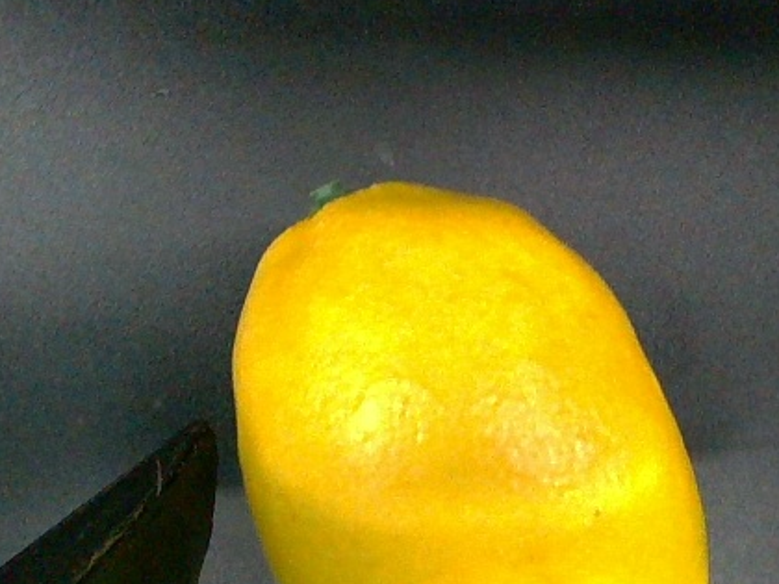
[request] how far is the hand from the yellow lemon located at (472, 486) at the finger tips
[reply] 2.5 centimeters, roughly.
